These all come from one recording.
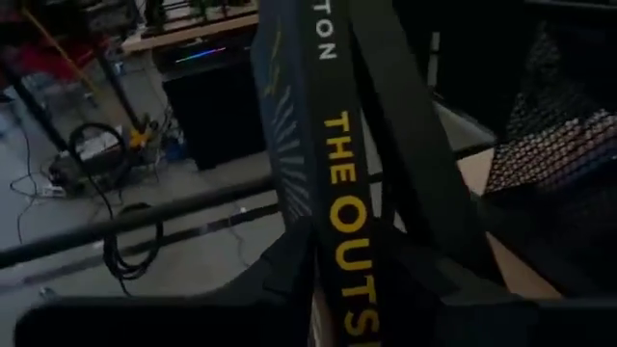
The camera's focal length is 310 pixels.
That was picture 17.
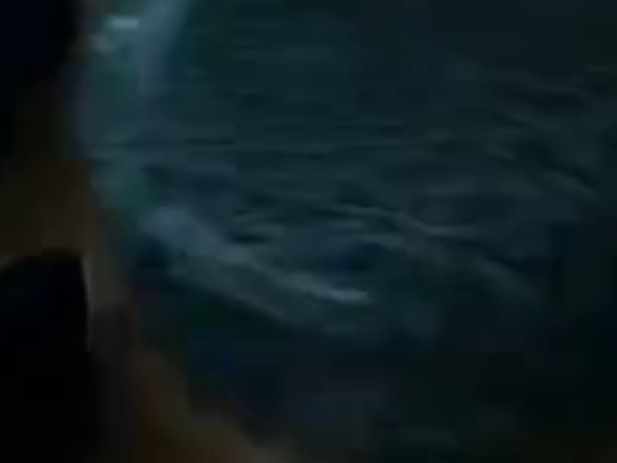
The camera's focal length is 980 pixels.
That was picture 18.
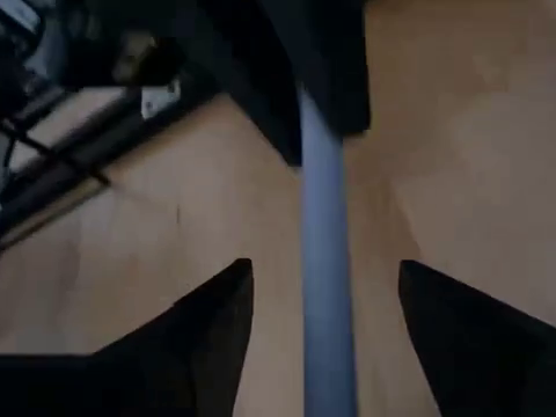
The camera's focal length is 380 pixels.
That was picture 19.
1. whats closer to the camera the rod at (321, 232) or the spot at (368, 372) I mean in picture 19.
rod at (321, 232)
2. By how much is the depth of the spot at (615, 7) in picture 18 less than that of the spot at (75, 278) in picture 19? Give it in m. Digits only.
0.295
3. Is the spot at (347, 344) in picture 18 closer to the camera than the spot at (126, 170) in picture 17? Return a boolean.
True
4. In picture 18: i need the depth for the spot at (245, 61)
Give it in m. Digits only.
0.082
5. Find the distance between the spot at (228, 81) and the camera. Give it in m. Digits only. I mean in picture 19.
0.111
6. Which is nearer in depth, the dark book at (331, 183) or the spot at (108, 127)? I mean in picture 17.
dark book at (331, 183)
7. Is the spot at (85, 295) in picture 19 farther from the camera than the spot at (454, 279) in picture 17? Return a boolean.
True
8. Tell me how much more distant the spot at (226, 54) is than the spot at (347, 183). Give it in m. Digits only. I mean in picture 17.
1.765
